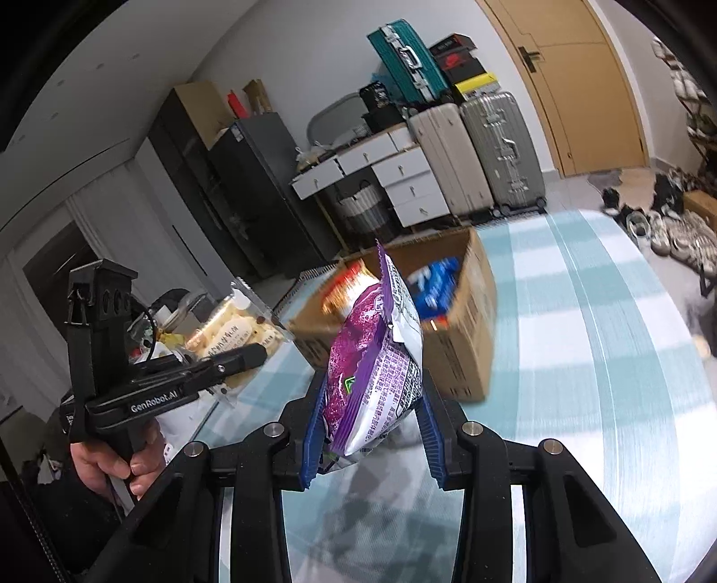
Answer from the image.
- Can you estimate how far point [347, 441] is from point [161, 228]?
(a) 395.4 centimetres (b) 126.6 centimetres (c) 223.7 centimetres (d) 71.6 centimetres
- (a) 395.4 centimetres
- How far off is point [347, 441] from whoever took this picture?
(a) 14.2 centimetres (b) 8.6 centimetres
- (b) 8.6 centimetres
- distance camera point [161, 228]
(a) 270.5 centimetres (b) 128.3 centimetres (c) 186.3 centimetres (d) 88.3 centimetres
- (a) 270.5 centimetres
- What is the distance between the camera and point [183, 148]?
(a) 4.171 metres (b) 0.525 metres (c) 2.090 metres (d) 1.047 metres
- (c) 2.090 metres
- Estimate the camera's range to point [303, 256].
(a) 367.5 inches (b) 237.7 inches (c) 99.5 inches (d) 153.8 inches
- (c) 99.5 inches
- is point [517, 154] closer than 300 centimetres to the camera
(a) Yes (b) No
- (a) Yes
